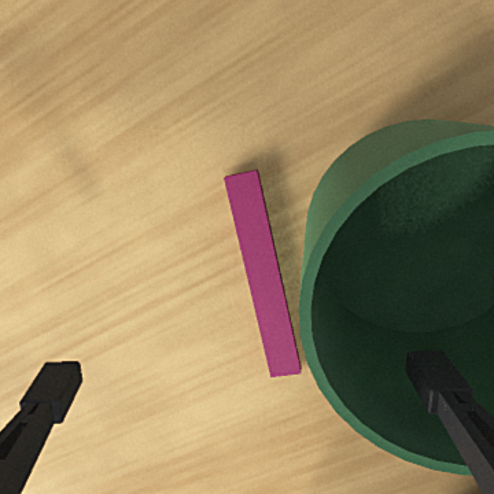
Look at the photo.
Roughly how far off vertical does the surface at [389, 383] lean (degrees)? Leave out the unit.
0

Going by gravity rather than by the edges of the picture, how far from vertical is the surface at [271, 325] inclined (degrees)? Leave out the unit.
90

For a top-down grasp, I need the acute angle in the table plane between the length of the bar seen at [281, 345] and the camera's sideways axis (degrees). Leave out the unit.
77

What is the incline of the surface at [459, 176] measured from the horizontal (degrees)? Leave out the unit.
0

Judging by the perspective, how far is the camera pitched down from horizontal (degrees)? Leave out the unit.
73

